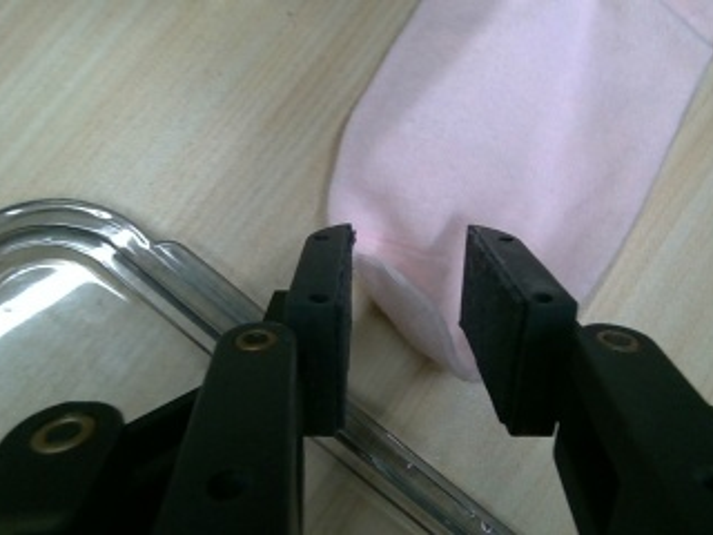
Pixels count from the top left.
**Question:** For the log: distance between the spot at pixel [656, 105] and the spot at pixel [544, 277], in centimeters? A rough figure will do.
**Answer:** 9

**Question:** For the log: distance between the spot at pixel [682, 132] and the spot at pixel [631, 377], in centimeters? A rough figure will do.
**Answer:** 11

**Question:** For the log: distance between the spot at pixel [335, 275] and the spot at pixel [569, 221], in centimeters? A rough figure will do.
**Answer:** 8

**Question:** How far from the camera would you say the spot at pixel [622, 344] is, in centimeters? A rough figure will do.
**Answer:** 7

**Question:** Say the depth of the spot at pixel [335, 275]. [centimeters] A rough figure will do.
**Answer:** 8

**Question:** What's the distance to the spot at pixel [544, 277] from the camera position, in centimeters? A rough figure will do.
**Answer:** 8

